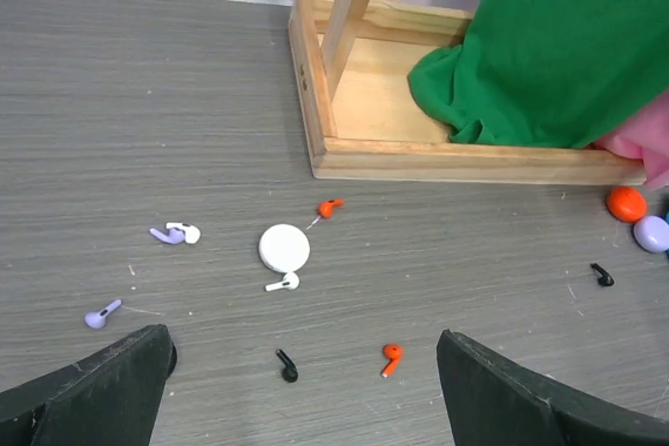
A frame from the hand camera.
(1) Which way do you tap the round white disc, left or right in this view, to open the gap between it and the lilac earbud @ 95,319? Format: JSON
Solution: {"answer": "right"}
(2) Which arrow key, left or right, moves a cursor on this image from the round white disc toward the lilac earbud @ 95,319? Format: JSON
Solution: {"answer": "left"}
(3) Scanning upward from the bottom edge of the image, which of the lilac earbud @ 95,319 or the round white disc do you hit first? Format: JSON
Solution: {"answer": "the lilac earbud"}
